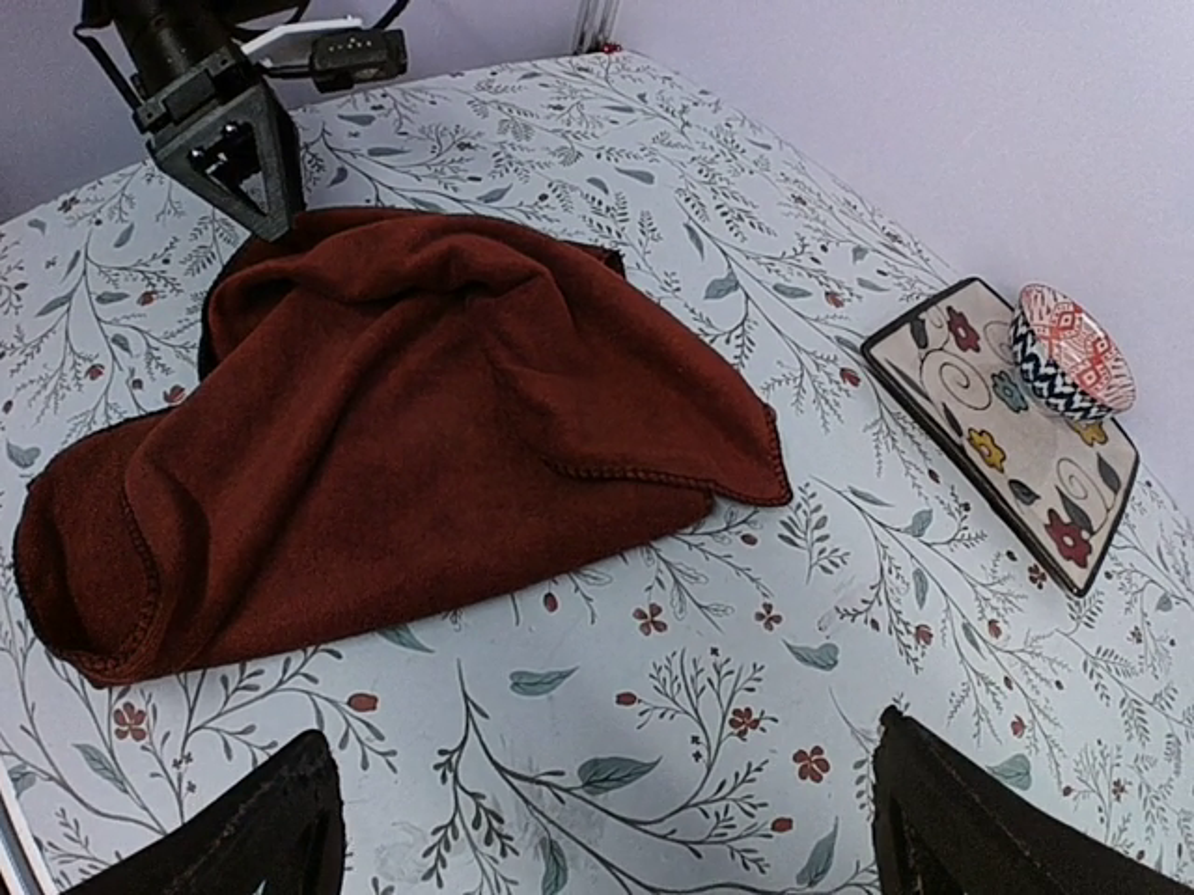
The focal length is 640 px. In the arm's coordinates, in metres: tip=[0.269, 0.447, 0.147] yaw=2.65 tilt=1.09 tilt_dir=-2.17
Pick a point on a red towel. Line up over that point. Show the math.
Red towel: pixel (444, 414)
Where the gripper would land: (530, 813)
Offset right in the picture ~ -0.046 m
Offset up in the picture ~ 0.165 m
Picture right, in the arm's axes = (cos(yaw), sin(yaw)) = (cos(2.65), sin(2.65)) = (-0.882, 0.472)
Picture up, in the arm's axes = (-sin(yaw), cos(yaw)) = (-0.472, -0.882)
Move = offset right * picture right + offset up * picture up = -0.046 * (-0.882, 0.472) + 0.165 * (-0.472, -0.882) = (-0.037, -0.167) m
Goal = tip + move = (0.269, 0.447) + (-0.037, -0.167) = (0.232, 0.280) m
Distance to move = sqrt((-0.037)**2 + (-0.167)**2) = 0.171 m
Lined up before moving (within 0.02 m)? 0.171 >= 0.02, so no
